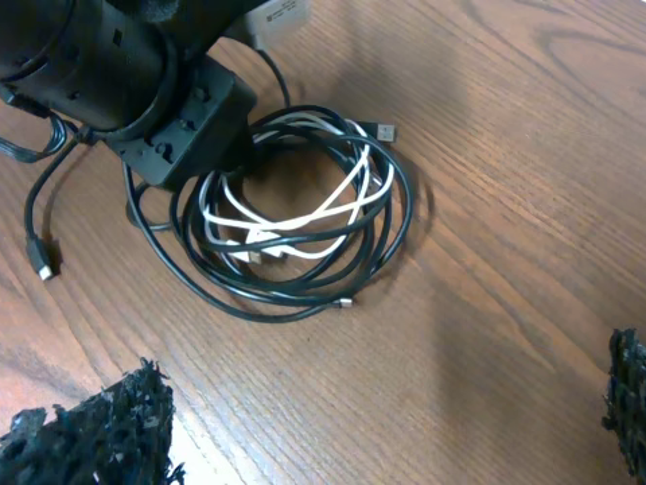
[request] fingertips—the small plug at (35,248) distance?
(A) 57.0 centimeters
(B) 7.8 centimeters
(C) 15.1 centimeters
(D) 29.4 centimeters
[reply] D
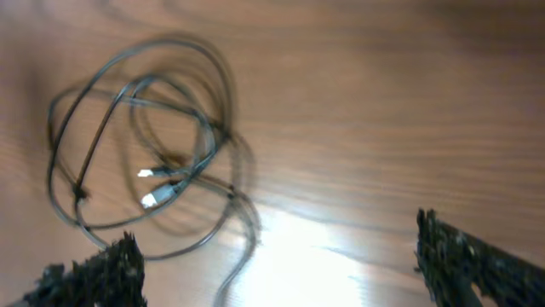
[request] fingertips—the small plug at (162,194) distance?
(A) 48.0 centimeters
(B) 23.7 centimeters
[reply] B
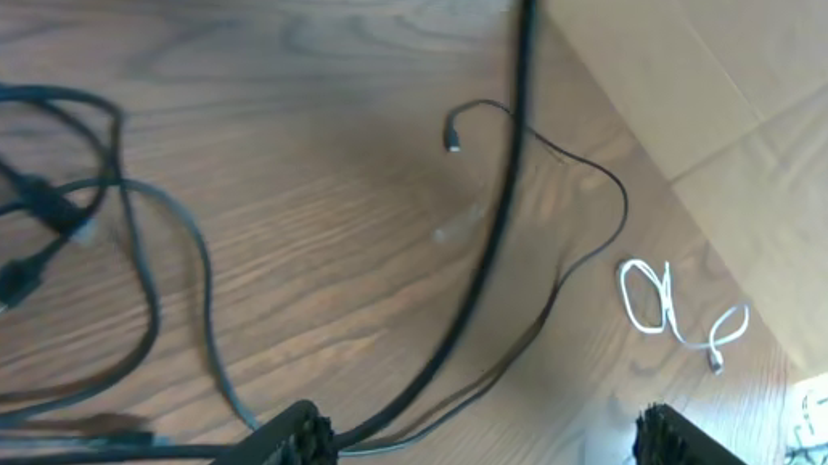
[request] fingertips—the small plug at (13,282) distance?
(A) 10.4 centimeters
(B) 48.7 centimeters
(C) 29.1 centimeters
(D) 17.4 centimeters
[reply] C
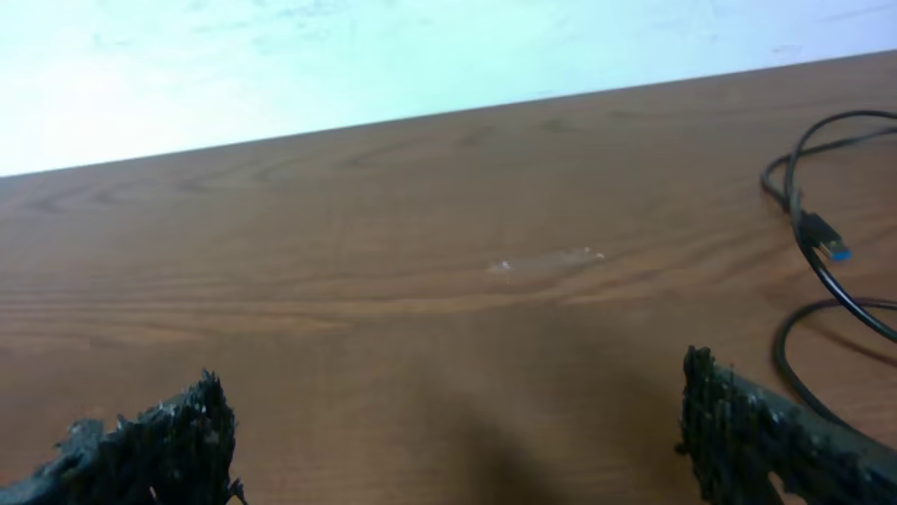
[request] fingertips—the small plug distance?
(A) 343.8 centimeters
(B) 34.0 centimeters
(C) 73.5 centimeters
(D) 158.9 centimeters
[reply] B
